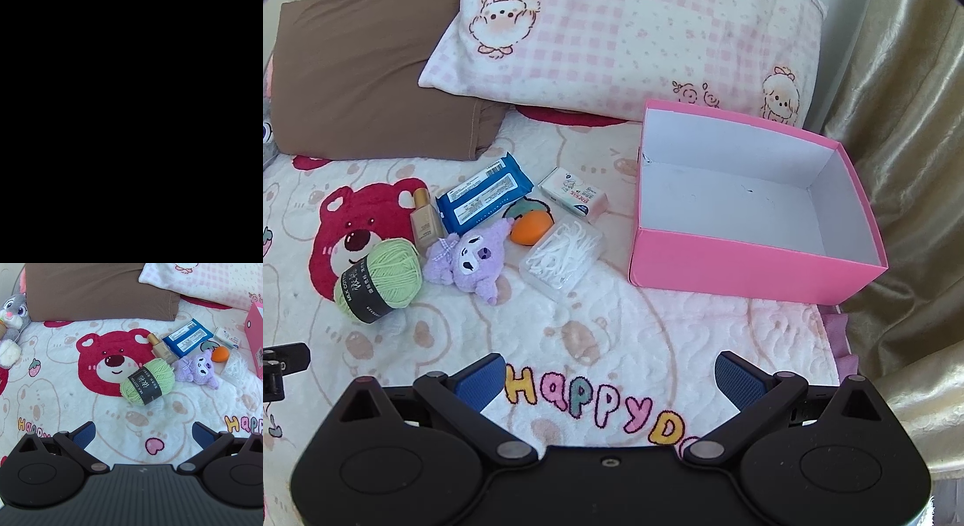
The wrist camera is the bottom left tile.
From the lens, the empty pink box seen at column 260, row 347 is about 0.27 m away.
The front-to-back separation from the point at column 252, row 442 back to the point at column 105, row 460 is 0.24 m.
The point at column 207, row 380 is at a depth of 0.31 m.
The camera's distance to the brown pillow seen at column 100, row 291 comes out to 0.40 m.
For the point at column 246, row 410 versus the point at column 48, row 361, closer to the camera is the point at column 246, row 410.
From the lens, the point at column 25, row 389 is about 0.43 m away.
